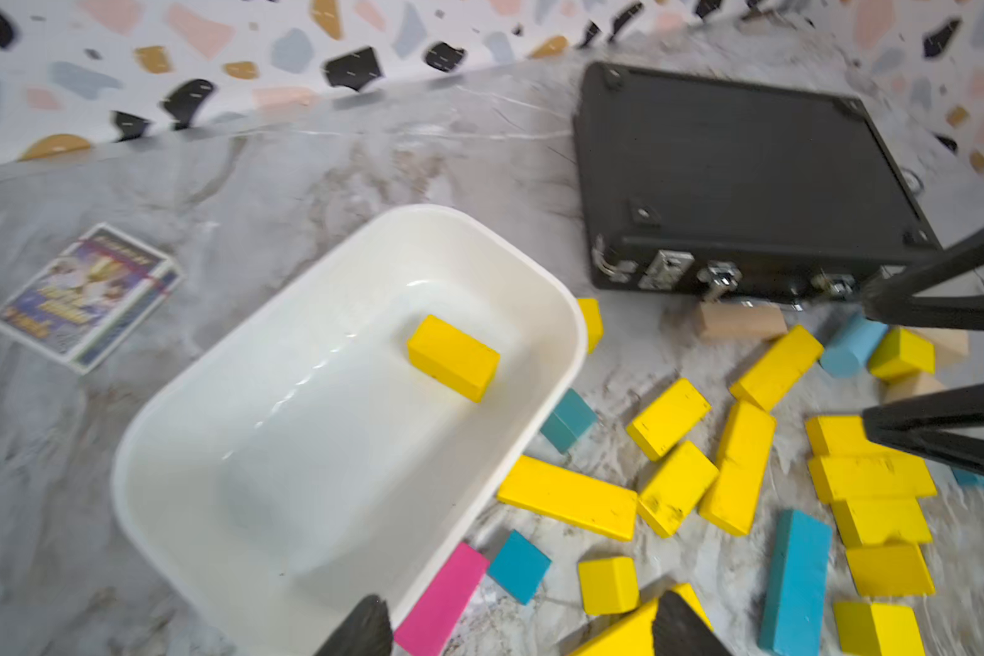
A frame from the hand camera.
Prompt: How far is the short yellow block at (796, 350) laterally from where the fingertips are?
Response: 8.9 inches to the right

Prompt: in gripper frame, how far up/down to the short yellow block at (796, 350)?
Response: 2.1 inches down

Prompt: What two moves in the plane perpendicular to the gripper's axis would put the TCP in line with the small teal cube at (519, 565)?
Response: 0.1 inches to the left, then 4.8 inches down

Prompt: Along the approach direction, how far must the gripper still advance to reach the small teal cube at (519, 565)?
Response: 4.6 inches

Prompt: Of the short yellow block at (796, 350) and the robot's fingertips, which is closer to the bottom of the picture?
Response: the robot's fingertips

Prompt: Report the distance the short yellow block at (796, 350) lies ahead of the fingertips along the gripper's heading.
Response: 10.2 inches

